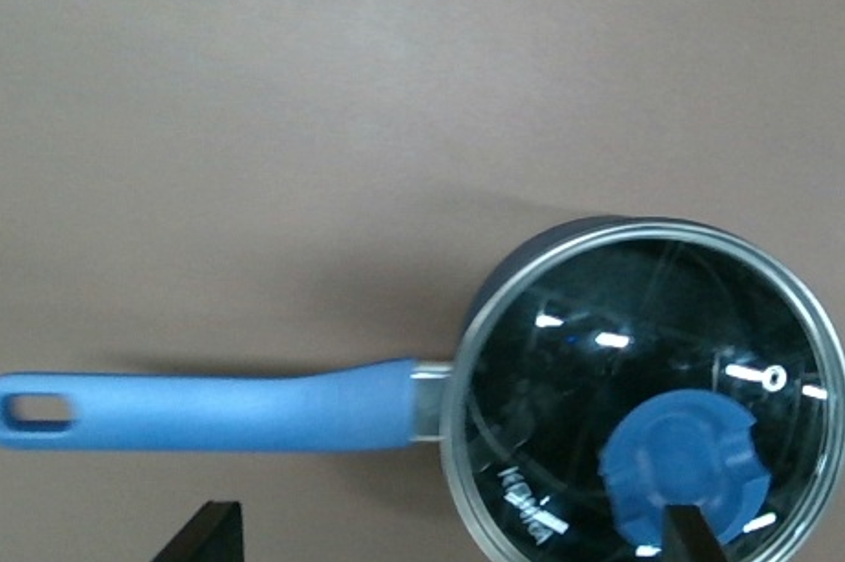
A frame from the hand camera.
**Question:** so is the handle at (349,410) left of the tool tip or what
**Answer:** yes

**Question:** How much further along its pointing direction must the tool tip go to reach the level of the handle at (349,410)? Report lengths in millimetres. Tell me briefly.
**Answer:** 122 millimeters forward.

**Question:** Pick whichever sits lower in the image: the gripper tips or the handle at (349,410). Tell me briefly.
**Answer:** The gripper tips are lower in the image.

